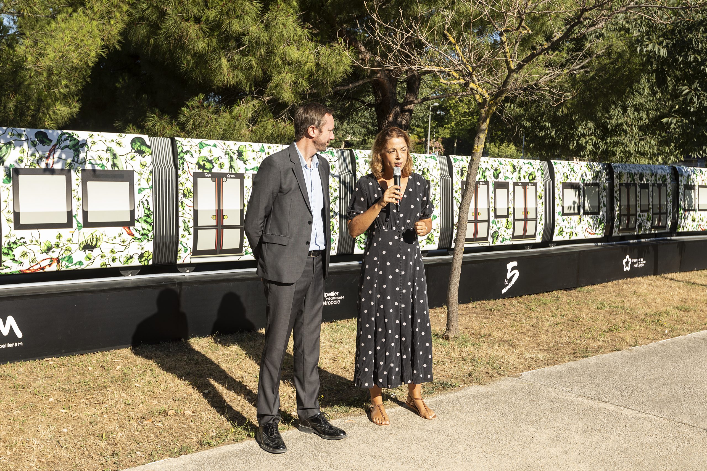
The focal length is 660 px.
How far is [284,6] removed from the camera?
896 centimetres

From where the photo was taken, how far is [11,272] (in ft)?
18.9

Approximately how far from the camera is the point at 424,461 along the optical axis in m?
3.56

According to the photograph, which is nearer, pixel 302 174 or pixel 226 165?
pixel 302 174

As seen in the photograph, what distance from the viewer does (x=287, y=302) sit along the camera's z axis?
3.71 metres

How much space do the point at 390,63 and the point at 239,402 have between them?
5026mm

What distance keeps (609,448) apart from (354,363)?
2.27 meters

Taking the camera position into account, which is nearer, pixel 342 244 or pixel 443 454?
pixel 443 454

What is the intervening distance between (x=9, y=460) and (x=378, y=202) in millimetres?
2480

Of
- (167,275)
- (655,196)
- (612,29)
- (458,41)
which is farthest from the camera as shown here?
(612,29)

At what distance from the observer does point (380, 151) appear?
4129 mm

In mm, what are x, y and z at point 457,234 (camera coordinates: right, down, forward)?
(1109, -12, 6996)

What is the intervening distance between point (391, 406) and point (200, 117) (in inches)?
239

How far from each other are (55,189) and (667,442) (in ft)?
17.2

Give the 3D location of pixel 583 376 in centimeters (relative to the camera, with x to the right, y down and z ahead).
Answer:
(186, 114, 531)

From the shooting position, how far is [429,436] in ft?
12.9

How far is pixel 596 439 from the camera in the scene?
3916 millimetres

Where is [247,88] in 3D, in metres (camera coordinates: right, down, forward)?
(-1.50, -2.09, 9.31)

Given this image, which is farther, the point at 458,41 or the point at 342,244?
the point at 458,41

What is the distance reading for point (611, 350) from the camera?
629 cm

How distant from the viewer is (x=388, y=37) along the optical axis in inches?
383

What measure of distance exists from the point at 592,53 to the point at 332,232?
983cm

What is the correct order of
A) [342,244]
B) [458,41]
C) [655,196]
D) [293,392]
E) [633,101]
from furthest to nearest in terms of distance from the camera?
[633,101]
[655,196]
[458,41]
[342,244]
[293,392]
